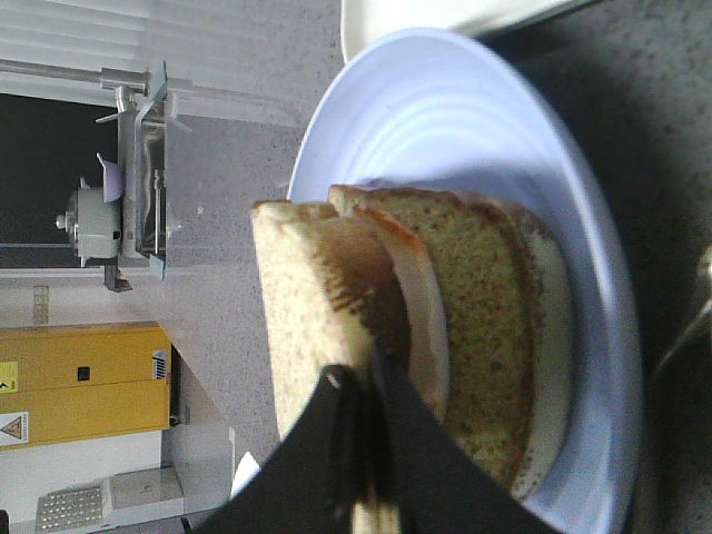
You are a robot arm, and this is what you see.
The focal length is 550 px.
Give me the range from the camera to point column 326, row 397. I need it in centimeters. 9.6 cm
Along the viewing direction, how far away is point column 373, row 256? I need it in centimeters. 12.6 cm
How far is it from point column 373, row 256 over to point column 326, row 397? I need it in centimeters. 4.0 cm
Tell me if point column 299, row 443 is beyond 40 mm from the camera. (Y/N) Y
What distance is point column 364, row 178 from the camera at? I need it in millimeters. 267 mm
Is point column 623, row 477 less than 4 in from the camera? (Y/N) N
